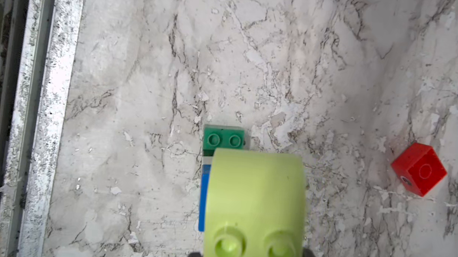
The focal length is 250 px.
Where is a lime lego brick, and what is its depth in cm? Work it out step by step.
Location: (256, 183)
Edges: (205, 229), (302, 237)
Size in the image = sqrt((302 - 205)^2 + (237 - 229)^2) = 97 px
True size ≈ 3.0 cm
Distance = focal length * true size / size in the image = 250 * 3.0 / 97 = 7.7 cm
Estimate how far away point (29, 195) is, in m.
0.212
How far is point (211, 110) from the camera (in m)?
0.210
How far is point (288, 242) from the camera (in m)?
0.074
